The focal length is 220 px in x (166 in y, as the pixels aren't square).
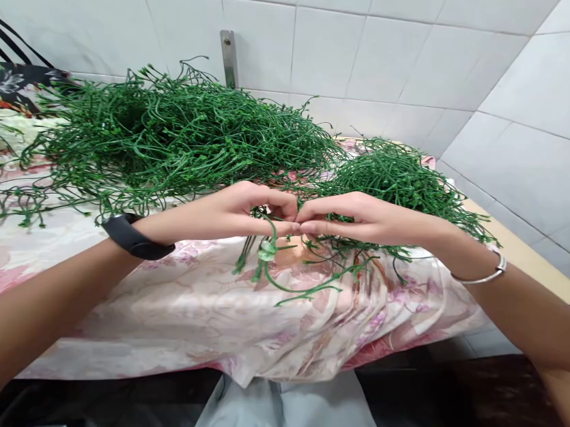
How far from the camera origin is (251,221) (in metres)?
0.17

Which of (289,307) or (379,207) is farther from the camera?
(289,307)

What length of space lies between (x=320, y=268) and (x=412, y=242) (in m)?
0.10

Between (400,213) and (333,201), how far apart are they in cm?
5.5

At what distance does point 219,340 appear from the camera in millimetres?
263

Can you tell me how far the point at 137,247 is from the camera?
164mm

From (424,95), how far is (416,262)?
2.082 ft

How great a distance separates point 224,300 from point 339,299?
10.7 cm

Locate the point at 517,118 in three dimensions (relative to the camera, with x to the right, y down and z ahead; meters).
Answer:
(0.557, -0.301, 0.453)

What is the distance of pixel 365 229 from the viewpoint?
0.17 metres

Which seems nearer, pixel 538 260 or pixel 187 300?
pixel 187 300

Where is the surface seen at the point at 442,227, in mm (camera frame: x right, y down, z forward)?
(127, 15, 164)

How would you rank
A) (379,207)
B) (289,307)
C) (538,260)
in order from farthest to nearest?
1. (538,260)
2. (289,307)
3. (379,207)

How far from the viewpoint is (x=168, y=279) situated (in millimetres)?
225

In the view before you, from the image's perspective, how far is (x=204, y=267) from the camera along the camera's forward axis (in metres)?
0.23

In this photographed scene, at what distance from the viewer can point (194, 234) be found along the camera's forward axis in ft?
0.56

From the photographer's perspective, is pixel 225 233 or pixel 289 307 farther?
pixel 289 307

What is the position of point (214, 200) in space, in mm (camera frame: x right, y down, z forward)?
(-52, -13, 168)

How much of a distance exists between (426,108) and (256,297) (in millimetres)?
760

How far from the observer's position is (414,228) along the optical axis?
160 millimetres

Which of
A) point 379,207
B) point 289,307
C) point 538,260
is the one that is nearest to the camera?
point 379,207

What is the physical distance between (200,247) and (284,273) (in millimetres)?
105

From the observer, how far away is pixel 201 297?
210mm
